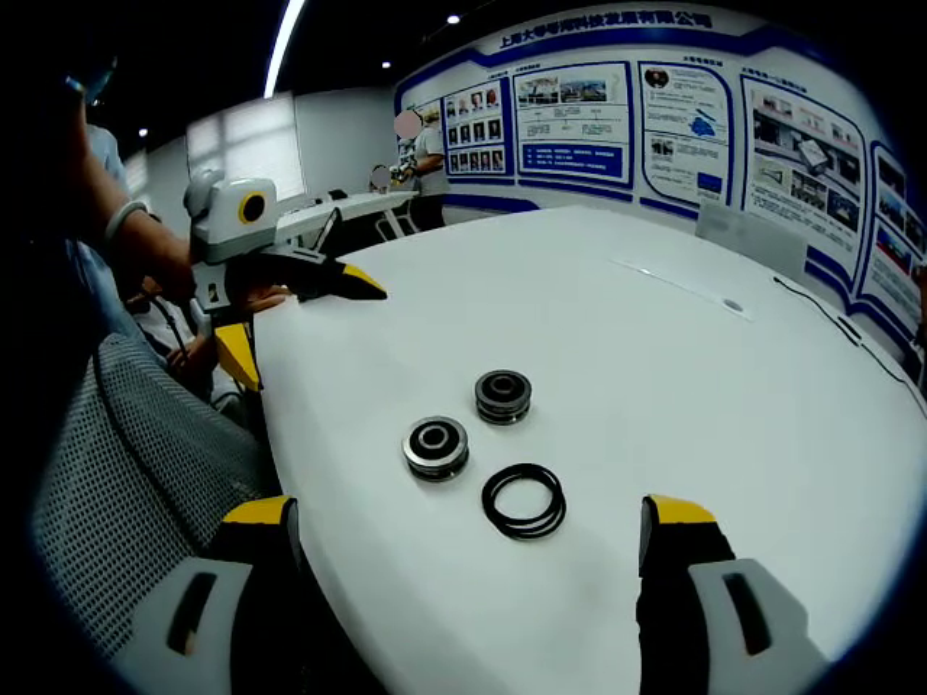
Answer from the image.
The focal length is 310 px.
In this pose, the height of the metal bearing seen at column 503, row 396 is 21 mm.
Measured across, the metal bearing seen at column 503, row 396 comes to 37 mm.
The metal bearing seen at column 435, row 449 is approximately 40 mm in width.
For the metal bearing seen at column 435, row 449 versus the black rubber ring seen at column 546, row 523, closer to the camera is the black rubber ring.
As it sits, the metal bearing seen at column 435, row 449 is 21 mm tall.
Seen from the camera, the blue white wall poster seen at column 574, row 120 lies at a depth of 1744 mm.
